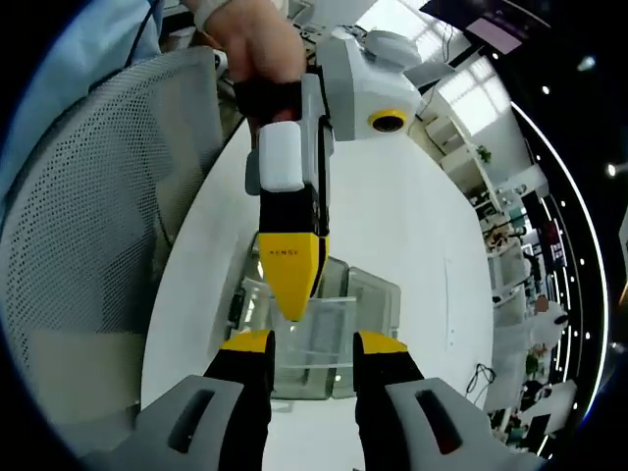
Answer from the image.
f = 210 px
| viewer distance to the spot at pixel 397,185 (metres) | 0.472 |
| farther item, the spot at pixel 441,307 vs the spot at pixel 327,400 | spot at pixel 441,307 |
| the spot at pixel 343,176 camera depth (metres) | 0.371 |
| estimated depth of the spot at pixel 165,140 (metres) | 0.167 |
| the spot at pixel 388,122 distance from viewpoint (metres) | 0.117 |
| the spot at pixel 214,239–the spot at pixel 343,176 distance (metres) | 0.257 |
| the spot at pixel 214,239 distance from lens (metres) | 0.218 |
